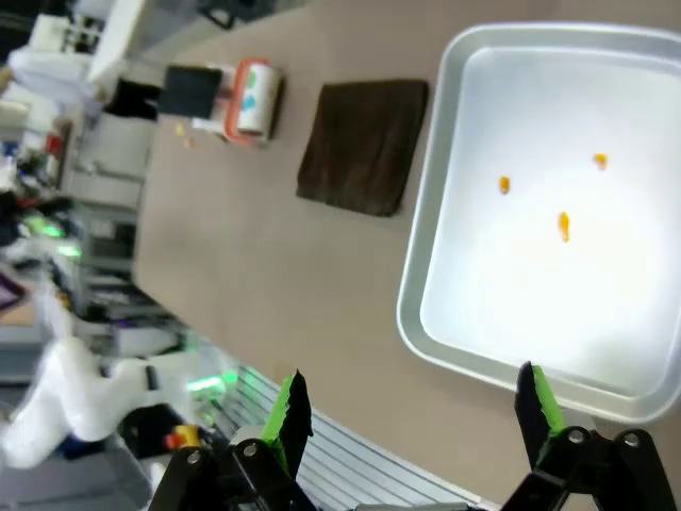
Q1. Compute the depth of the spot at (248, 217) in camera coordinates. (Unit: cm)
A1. 59.8

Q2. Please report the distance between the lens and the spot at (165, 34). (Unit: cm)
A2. 271.3

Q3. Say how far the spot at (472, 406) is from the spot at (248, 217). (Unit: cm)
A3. 42.5

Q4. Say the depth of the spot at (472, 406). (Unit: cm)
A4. 36.2

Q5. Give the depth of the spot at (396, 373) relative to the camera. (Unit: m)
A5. 0.421

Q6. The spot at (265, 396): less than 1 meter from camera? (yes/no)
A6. yes

